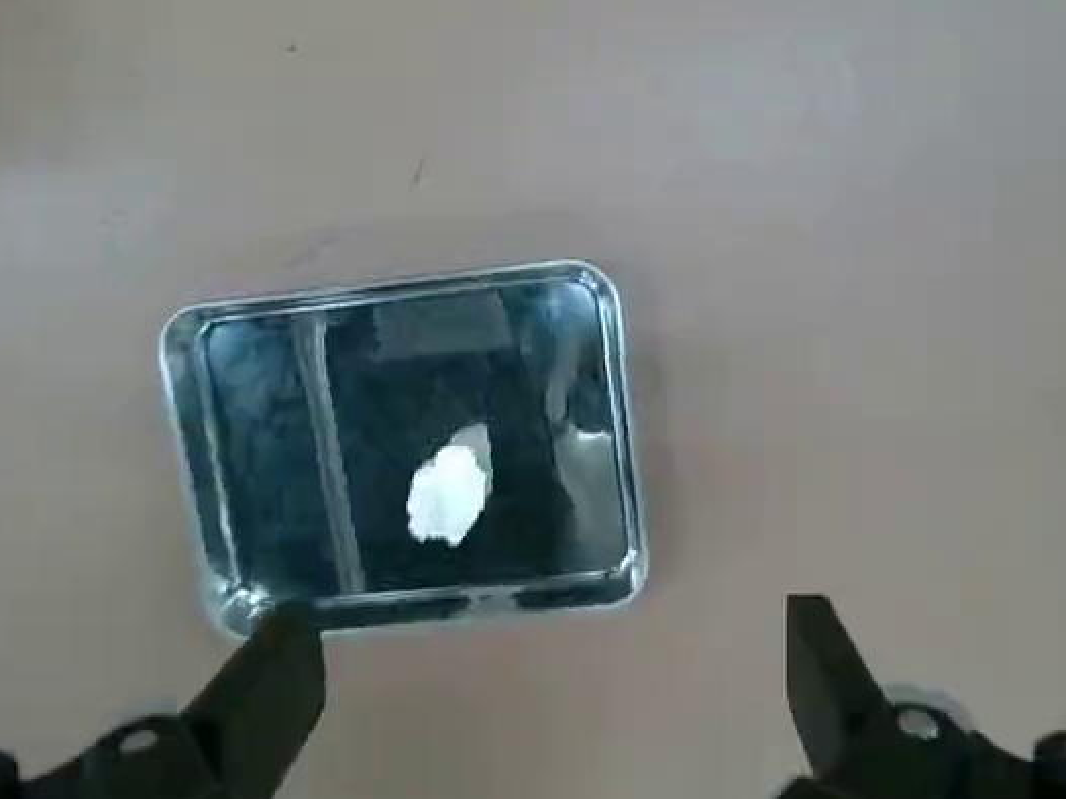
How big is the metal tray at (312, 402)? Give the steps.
True size: about 26.8 cm
Edge pixels: (185, 476), (629, 428)
Apparent size = sqrt((629 - 185)^2 + (476 - 428)^2) = 447 px
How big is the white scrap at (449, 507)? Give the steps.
True size: about 6.2 cm
Edge pixels: (449, 443), (449, 545)
Apparent size = 545 - 443 = 102 px
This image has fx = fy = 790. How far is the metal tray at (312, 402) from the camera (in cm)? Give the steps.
Depth = focal length * true size / apparent size = 790 * 26.8 / 447 = 47.4 cm
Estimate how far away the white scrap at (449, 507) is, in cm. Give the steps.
Depth = focal length * true size / apparent size = 790 * 6.2 / 102 = 48.0 cm
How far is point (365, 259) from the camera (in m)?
0.46
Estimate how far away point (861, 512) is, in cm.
46.4
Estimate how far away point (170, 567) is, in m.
0.49
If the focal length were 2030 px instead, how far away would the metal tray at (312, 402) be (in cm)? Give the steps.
Depth = focal length * true size / apparent size = 2030 * 26.8 / 447 = 121.7 cm
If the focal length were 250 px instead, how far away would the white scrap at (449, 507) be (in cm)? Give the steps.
Depth = focal length * true size / apparent size = 250 * 6.2 / 102 = 15.2 cm
